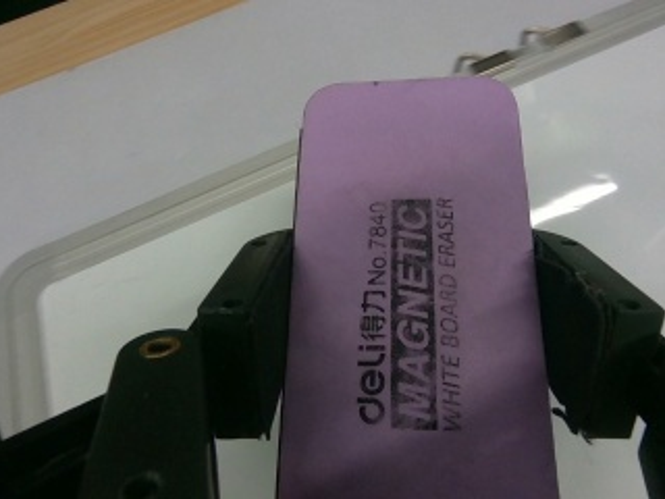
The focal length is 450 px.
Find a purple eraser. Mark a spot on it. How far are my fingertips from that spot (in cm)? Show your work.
Where the fingertips would meet: at (406, 275), depth: about 11.2 cm
Purple eraser: at (416, 398), depth: about 7.4 cm
Ahead = object depth - fingertip depth = 7.4 - 11.2 = -3.8 cm
Right of the fingertips: about -0.2 cm
Down from the fingertips: about 1.8 cm
Total distance = sqrt(ahead^2 + right^2 + down^2) = sqrt((-3.8)^2 + (-0.2)^2 + 1.8^2) = 4.2 cm
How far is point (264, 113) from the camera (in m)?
0.205
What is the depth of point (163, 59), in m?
0.231
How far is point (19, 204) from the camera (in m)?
0.203
